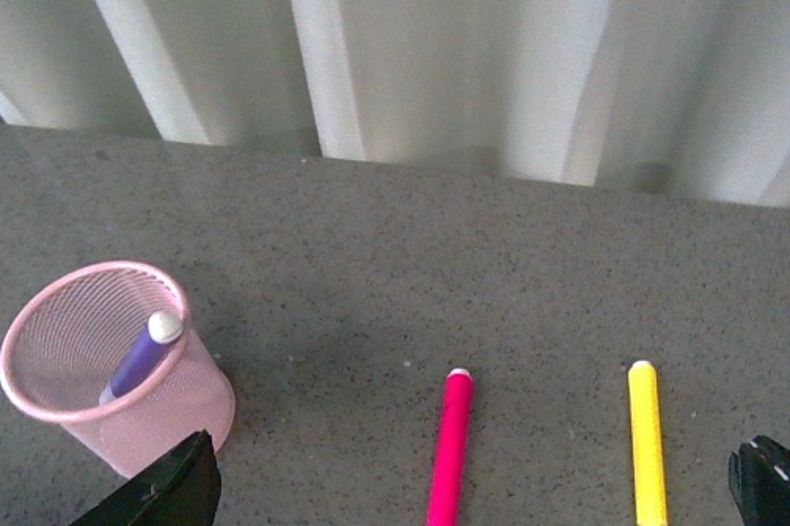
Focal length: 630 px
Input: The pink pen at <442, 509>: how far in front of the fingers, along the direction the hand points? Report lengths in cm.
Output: The pink pen at <442, 509> is 15.6 cm ahead.
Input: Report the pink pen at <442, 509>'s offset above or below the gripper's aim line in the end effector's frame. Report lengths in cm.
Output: Go 18.4 cm down.
